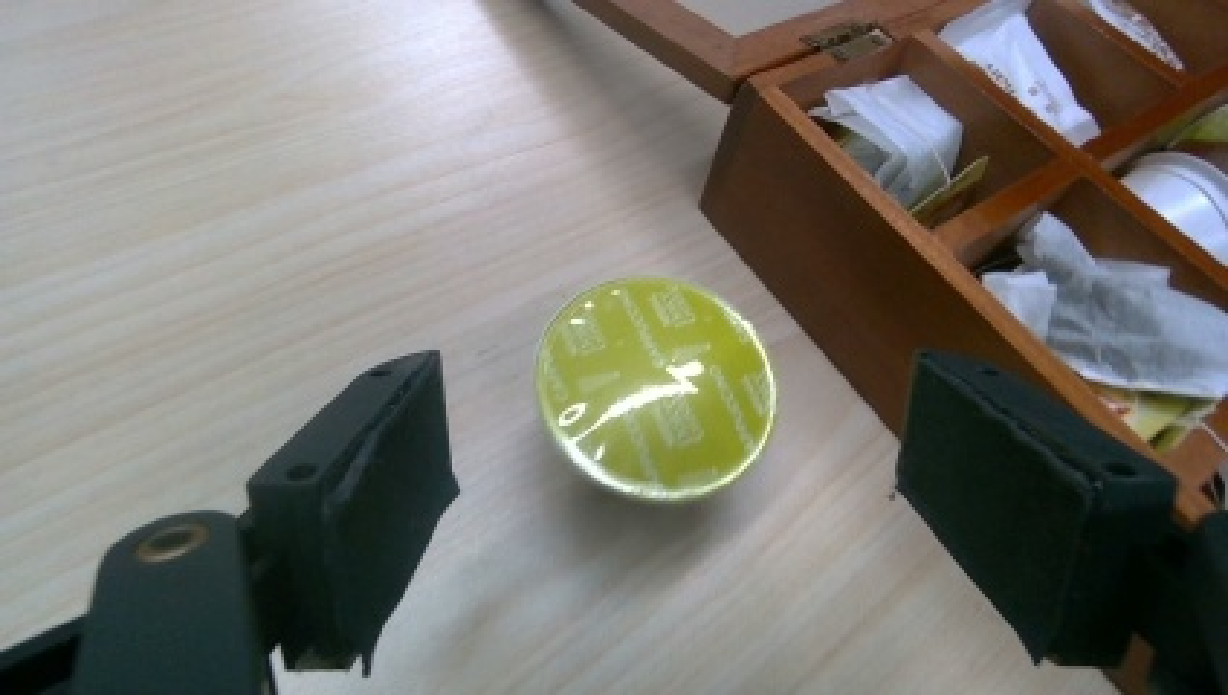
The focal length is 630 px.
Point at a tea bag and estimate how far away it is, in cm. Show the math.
Location: (902, 143)
Edges: (849, 87), (948, 180)
Apparent span = √((948 − 849)² + (180 − 87)²) = 136 px
Physical span ≈ 3.8 cm
Depth = focal length × physical span ÷ apparent span = 630 × 3.8 ÷ 136 = 17.6 cm
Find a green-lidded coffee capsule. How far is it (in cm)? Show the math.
Location: (653, 369)
Edges: (537, 389), (774, 389)
Apparent span = 774 − 537 = 237 px
Physical span ≈ 5.1 cm
Depth = focal length × physical span ÷ apparent span = 630 × 5.1 ÷ 237 = 13.6 cm
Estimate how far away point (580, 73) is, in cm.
23.4
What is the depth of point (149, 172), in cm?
18.7
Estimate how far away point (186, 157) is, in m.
0.192
